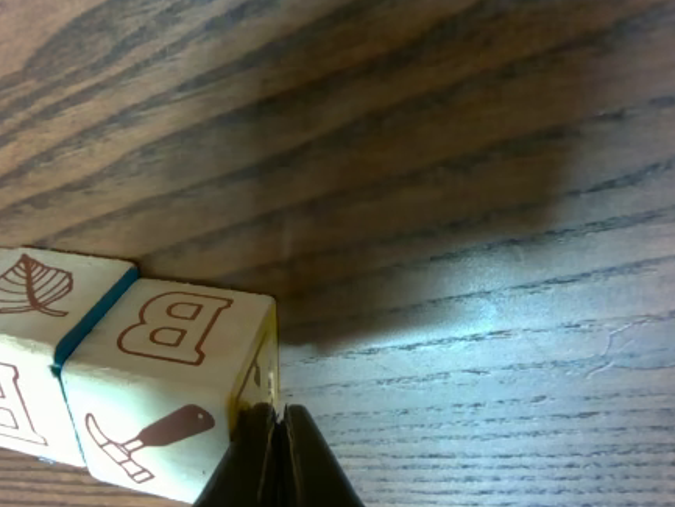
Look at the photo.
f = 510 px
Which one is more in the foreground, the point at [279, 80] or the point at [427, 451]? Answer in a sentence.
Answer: That would be the point at [279, 80].
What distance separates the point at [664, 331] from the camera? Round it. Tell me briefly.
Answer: Estimated at 9 centimetres.
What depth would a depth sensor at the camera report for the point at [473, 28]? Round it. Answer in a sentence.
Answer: It's about 7 centimetres away.
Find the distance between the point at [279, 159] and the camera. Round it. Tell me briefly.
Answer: About 9 centimetres from the camera.
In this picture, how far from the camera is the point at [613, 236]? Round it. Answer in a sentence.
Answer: Its depth is about 9 centimetres.
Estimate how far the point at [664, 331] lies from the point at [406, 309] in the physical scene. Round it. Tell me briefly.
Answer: Best guess: 4 centimetres.
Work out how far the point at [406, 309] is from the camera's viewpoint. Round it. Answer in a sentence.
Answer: Its depth is about 10 centimetres.
